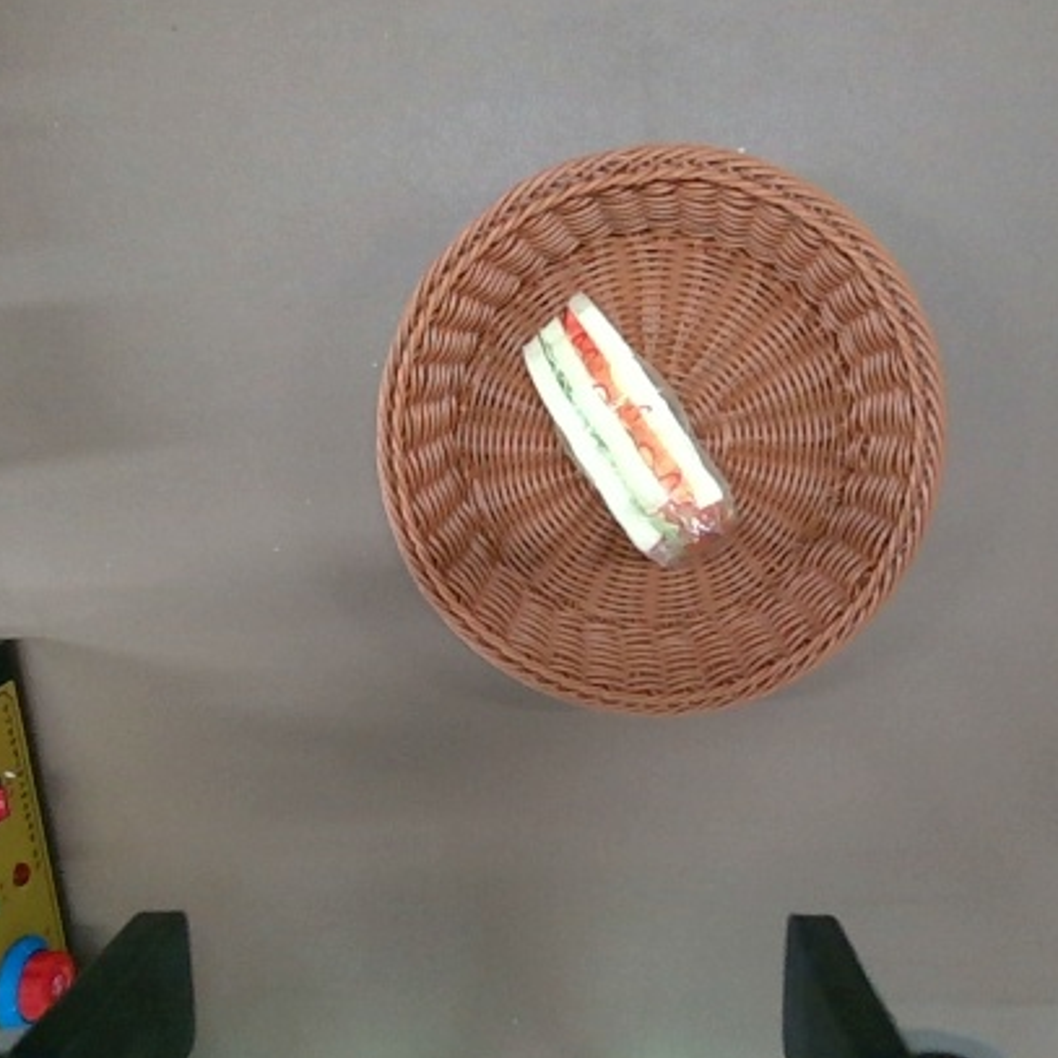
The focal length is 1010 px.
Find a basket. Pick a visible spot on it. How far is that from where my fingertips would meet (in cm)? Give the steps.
Where the fingertips would meet: at (496, 929), depth ≈ 16.3 cm
Basket: at (739, 279), depth ≈ 53.6 cm
Ahead = object depth - fingertip depth = 53.6 - 16.3 = 37.3 cm
Right of the fingertips ≈ 10.2 cm
Down from the fingertips ≈ -22.7 cm
Straight-line distance = √(ahead² + right² + down²) = √(37.3² + 10.2² + (-22.7)²) = 44.8 cm
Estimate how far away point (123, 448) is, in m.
0.589
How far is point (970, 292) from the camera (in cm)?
54.8
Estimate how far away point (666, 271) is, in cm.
53.7
